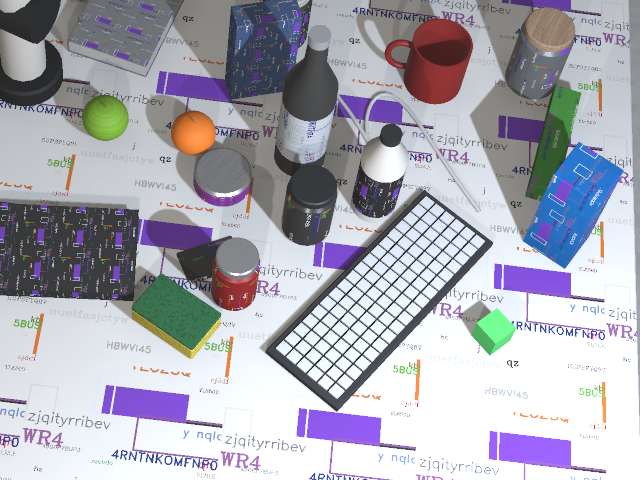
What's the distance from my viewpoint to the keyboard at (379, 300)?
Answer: 6.9 feet
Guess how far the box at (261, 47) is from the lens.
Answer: 7.1 feet
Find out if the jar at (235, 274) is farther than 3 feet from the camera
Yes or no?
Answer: Yes
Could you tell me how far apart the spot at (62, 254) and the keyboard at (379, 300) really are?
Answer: 1.5 feet
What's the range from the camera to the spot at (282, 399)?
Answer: 6.7 feet
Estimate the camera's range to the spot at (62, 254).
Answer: 6.8 feet
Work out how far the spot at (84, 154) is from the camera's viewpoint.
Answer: 7.2 feet
